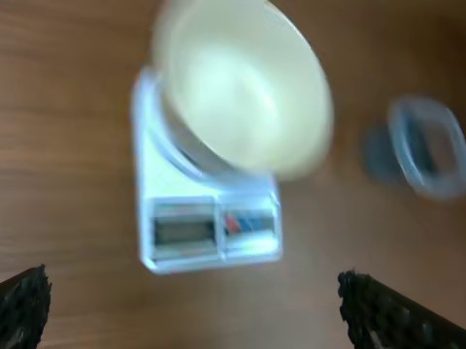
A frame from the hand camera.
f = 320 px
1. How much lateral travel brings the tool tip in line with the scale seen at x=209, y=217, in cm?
right 0.7 centimeters
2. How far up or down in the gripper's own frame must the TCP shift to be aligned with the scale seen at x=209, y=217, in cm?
down 9.8 centimeters
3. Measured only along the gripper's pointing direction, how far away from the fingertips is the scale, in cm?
about 18.4 centimeters
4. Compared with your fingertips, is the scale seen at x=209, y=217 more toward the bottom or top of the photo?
top
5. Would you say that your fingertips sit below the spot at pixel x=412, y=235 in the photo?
yes
